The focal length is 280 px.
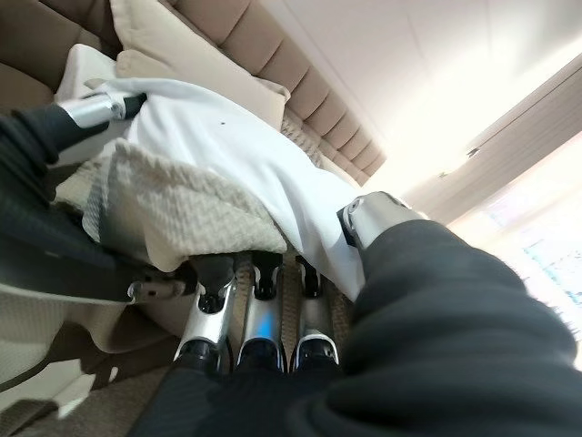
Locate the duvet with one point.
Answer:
(209,146)

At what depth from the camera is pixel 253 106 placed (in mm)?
1048

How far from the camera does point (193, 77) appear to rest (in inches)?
32.89
